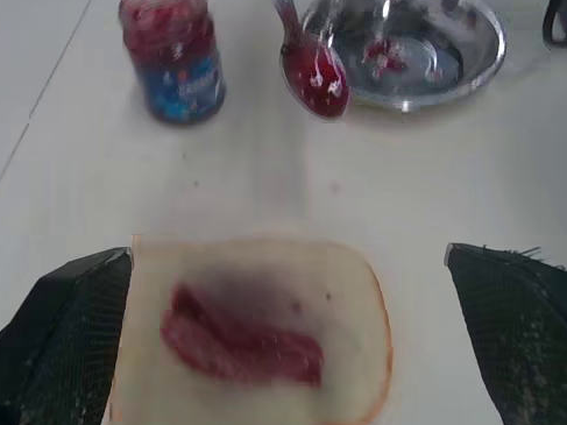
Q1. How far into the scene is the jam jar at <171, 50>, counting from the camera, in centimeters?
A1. Looks like 26.9 centimeters.

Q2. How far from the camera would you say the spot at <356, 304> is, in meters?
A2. 0.238 meters or so.

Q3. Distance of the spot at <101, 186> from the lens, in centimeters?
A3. The camera is 29.3 centimeters from the spot at <101, 186>.

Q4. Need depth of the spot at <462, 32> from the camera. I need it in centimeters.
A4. 34.3 centimeters or so.

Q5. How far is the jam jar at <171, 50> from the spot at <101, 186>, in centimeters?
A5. 9.8 centimeters or so.

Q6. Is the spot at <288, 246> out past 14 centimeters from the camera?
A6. yes

